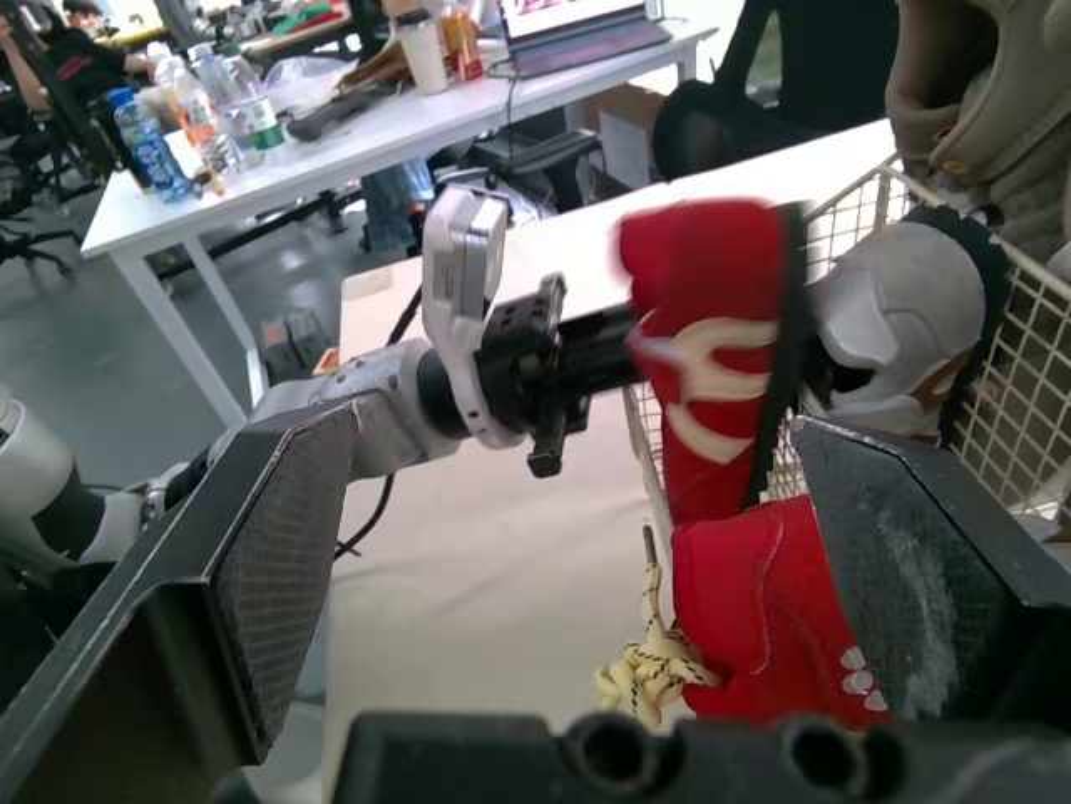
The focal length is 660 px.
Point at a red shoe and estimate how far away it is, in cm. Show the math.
Pixel: (715, 267)
Endpoints: (640, 369), (801, 348)
Apparent size = sqrt((801 - 640)^2 + (369 - 348)^2) = 162 px
Actual size ≈ 5.5 cm
Distance from the camera = focal length * actual size / apparent size = 660 * 5.5 / 162 = 22.4 cm
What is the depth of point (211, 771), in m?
0.066
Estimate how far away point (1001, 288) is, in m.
0.232
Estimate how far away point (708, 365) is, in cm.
22.4
